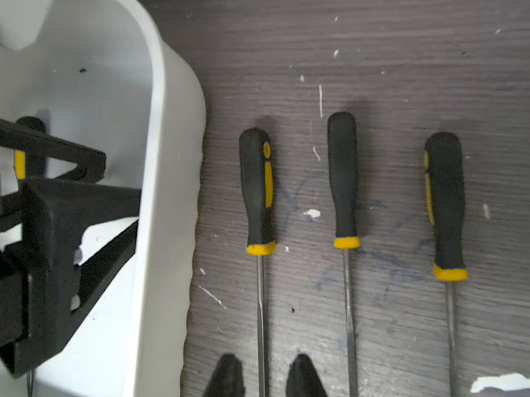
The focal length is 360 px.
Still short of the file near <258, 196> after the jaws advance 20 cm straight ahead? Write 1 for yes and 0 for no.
0

